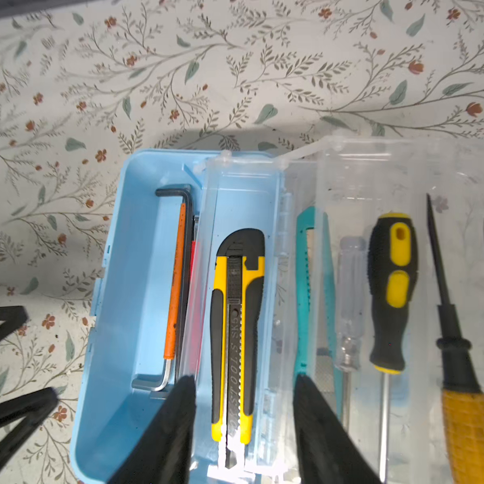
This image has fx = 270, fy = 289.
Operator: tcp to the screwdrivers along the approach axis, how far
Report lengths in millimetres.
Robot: 57
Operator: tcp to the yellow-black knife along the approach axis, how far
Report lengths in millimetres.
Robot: 92
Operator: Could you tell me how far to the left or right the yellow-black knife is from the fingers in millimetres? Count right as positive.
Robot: -3
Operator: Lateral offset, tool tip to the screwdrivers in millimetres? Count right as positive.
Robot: +82
